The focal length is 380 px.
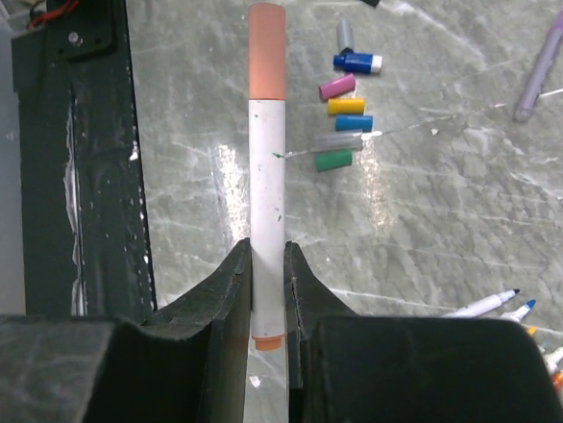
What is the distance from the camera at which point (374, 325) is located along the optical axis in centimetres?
3.4

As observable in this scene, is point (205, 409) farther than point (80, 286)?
No

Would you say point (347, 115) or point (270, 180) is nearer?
point (270, 180)

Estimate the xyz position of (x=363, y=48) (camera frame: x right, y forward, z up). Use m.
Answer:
(0.073, 0.332, 0.145)

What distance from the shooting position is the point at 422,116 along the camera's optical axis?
1.021ft

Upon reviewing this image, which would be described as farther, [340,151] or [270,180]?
[340,151]

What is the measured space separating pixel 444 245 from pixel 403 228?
33mm

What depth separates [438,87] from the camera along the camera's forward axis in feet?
1.03

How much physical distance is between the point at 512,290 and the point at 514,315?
0.02 metres

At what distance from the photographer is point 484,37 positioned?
316 mm

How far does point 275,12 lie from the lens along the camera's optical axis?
125mm

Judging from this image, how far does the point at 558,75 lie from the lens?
0.30 meters

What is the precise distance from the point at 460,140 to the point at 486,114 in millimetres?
31

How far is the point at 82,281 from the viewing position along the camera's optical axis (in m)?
0.33

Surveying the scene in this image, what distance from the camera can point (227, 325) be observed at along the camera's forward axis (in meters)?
0.08

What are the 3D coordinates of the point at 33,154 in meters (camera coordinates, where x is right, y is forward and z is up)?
(-0.239, 0.359, 0.055)

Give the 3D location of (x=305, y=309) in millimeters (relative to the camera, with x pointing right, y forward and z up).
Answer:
(5, 83, -21)

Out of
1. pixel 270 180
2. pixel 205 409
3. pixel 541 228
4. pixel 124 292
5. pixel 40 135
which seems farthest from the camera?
pixel 40 135

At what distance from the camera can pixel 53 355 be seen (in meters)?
0.03

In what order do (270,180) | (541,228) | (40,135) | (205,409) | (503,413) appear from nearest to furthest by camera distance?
(503,413) < (205,409) < (270,180) < (541,228) < (40,135)

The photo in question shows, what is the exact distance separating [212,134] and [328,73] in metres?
0.12

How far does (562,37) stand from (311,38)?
0.21 meters

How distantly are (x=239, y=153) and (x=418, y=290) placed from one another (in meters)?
0.18
